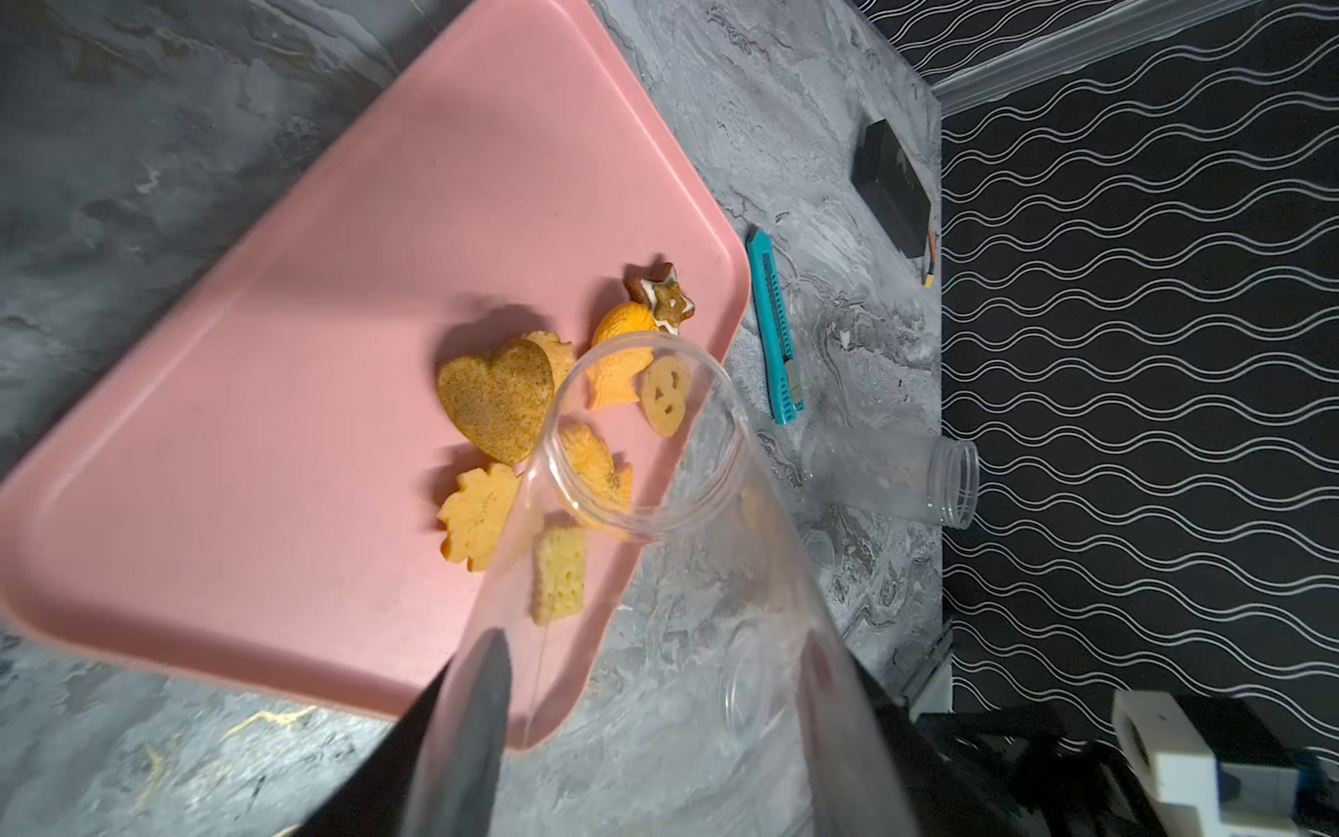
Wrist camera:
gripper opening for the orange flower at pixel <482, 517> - 2.7 centimetres.
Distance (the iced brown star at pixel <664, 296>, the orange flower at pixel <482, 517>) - 14.8 centimetres.
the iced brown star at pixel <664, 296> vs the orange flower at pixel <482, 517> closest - The orange flower.
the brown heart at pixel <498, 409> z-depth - 20.3 centimetres.
